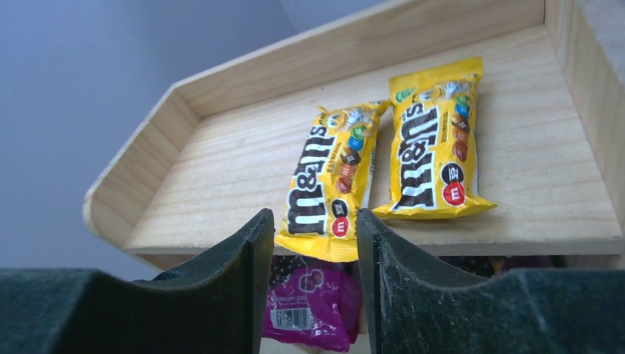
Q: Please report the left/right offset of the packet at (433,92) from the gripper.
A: Right 7.9 cm
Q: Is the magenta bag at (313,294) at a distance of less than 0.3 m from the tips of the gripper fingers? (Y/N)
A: Y
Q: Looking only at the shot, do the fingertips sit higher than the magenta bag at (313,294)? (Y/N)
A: Y
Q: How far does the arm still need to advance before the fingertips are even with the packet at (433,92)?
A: 10.0 cm
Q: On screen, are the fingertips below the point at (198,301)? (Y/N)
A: N
